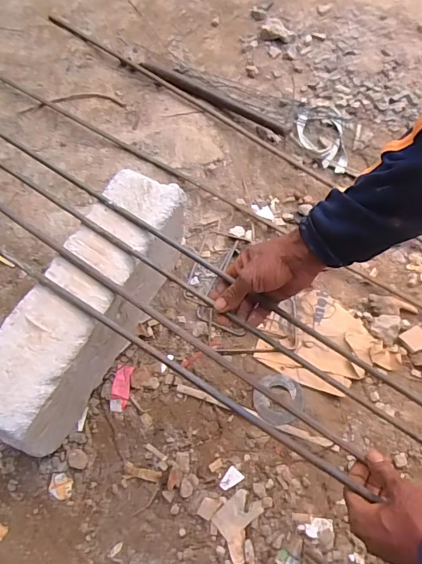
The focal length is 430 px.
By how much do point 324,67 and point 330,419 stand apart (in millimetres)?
739

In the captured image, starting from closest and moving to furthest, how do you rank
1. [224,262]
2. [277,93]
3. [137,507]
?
[137,507]
[224,262]
[277,93]

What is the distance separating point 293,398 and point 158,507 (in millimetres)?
248

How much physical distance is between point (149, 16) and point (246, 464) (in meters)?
0.949

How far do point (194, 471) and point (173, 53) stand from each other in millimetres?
833

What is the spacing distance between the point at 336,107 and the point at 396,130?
129 millimetres

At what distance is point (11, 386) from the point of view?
487mm

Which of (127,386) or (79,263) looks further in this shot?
(127,386)

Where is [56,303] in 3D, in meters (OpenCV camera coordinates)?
(-0.186, 0.026, 0.522)

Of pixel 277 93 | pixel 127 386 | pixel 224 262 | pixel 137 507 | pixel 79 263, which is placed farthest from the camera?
pixel 277 93

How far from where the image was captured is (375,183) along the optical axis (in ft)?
1.202

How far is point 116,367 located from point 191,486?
0.213 meters

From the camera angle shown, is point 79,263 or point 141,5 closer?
point 79,263

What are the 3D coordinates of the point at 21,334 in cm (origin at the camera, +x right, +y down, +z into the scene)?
(-22.3, 6.1, 50.8)

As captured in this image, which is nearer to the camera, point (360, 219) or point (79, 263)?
point (360, 219)

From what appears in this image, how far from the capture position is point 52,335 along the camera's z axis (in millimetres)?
509

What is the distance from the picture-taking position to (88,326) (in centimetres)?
51.7

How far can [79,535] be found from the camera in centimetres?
60.2

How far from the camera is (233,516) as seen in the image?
0.606m

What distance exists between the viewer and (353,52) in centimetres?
96.5

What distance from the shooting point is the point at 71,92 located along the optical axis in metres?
0.897

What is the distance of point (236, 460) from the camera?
640 mm

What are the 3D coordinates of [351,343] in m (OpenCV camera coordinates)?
(0.223, 0.098, 0.690)
